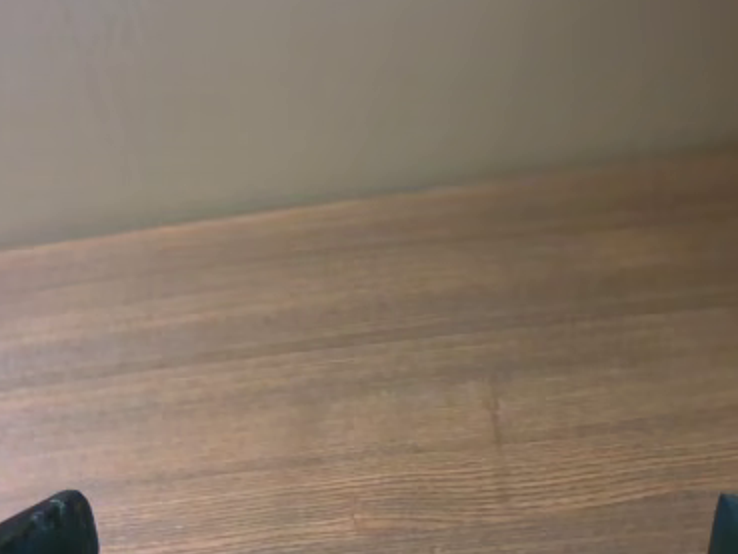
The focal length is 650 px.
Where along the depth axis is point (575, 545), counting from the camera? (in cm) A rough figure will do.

About 28 cm from the camera.

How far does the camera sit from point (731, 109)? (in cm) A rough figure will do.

Roughly 61 cm from the viewpoint.

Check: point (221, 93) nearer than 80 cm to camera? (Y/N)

Y

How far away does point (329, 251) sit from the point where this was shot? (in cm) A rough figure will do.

Roughly 54 cm from the viewpoint.

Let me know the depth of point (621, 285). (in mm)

I'd estimate 438 mm.

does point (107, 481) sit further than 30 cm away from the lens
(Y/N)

Y

